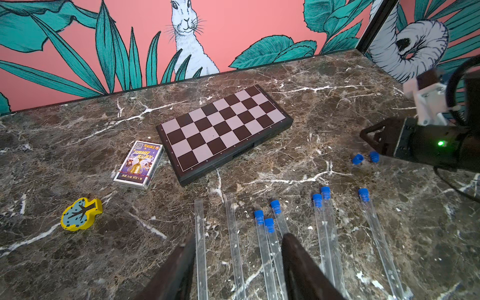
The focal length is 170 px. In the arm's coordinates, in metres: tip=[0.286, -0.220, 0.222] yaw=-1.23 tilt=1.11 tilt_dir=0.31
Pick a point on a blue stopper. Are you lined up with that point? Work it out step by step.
Blue stopper: pixel (357, 159)
Where the gripper would land, going straight down: (229, 265)
Error right in the picture: about 0.267 m
Error up in the picture: about 0.172 m
Picture right, in the arm's axes = (cos(yaw), sin(yaw)) = (cos(-1.23), sin(-1.23)) = (0.334, -0.942)
Picture up, in the arm's axes = (-sin(yaw), cos(yaw)) = (0.942, 0.334)
Move = error right * picture right + error up * picture up = 0.267 * (0.334, -0.942) + 0.172 * (0.942, 0.334) = (0.251, -0.194) m
Goal = tip + move = (0.286, -0.220) + (0.251, -0.194) = (0.537, -0.414) m
Length of the move = sqrt(0.251^2 + (-0.194)^2) = 0.317 m
Lined up (within 0.02 m)? 0.317 >= 0.02, so no
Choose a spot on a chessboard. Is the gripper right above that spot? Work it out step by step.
Chessboard: pixel (210, 134)
Where the gripper would land, going straight down: (229, 265)
Error right in the picture: about -0.045 m
Error up in the picture: about 0.218 m
Picture right, in the arm's axes = (cos(yaw), sin(yaw)) = (cos(-1.23), sin(-1.23)) = (0.334, -0.942)
Picture up, in the arm's axes = (-sin(yaw), cos(yaw)) = (0.942, 0.334)
Move = error right * picture right + error up * picture up = -0.045 * (0.334, -0.942) + 0.218 * (0.942, 0.334) = (0.190, 0.115) m
Goal = tip + move = (0.286, -0.220) + (0.190, 0.115) = (0.476, -0.105) m
Length of the move = sqrt(0.190^2 + 0.115^2) = 0.222 m
Lined up (within 0.02 m)? 0.222 >= 0.02, so no
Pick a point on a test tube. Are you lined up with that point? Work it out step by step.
Test tube: pixel (370, 215)
Where the gripper would land, going straight down: (229, 265)
Error right in the picture: about 0.256 m
Error up in the picture: about 0.070 m
Picture right, in the arm's axes = (cos(yaw), sin(yaw)) = (cos(-1.23), sin(-1.23)) = (0.334, -0.942)
Picture up, in the arm's axes = (-sin(yaw), cos(yaw)) = (0.942, 0.334)
Move = error right * picture right + error up * picture up = 0.256 * (0.334, -0.942) + 0.070 * (0.942, 0.334) = (0.151, -0.218) m
Goal = tip + move = (0.286, -0.220) + (0.151, -0.218) = (0.437, -0.438) m
Length of the move = sqrt(0.151^2 + (-0.218)^2) = 0.265 m
Lined up (within 0.02 m)? 0.265 >= 0.02, so no
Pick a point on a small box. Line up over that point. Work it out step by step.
Small box: pixel (139, 167)
Where the gripper would land, going straight down: (229, 265)
Error right in the picture: about -0.179 m
Error up in the picture: about 0.150 m
Picture right, in the arm's axes = (cos(yaw), sin(yaw)) = (cos(-1.23), sin(-1.23)) = (0.334, -0.942)
Picture up, in the arm's axes = (-sin(yaw), cos(yaw)) = (0.942, 0.334)
Move = error right * picture right + error up * picture up = -0.179 * (0.334, -0.942) + 0.150 * (0.942, 0.334) = (0.082, 0.219) m
Goal = tip + move = (0.286, -0.220) + (0.082, 0.219) = (0.368, -0.001) m
Length of the move = sqrt(0.082^2 + 0.219^2) = 0.234 m
Lined up to begin with (within 0.02 m)? 0.234 >= 0.02, so no
